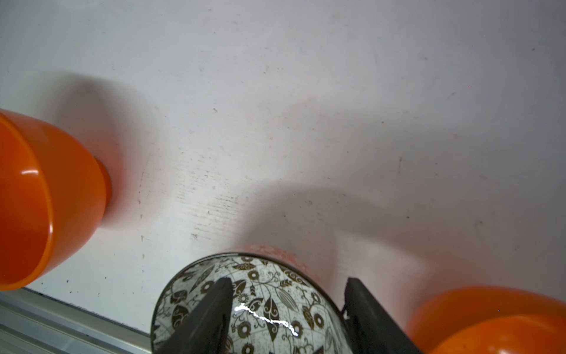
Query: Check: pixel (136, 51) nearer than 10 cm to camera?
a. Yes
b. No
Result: b. No
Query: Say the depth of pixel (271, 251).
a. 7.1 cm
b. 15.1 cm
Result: b. 15.1 cm
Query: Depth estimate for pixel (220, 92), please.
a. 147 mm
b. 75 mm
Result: a. 147 mm
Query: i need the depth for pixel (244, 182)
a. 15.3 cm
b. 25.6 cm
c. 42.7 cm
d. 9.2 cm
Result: a. 15.3 cm
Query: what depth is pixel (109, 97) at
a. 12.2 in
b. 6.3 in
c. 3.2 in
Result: b. 6.3 in
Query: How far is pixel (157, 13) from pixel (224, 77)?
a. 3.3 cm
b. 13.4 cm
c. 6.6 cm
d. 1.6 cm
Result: c. 6.6 cm
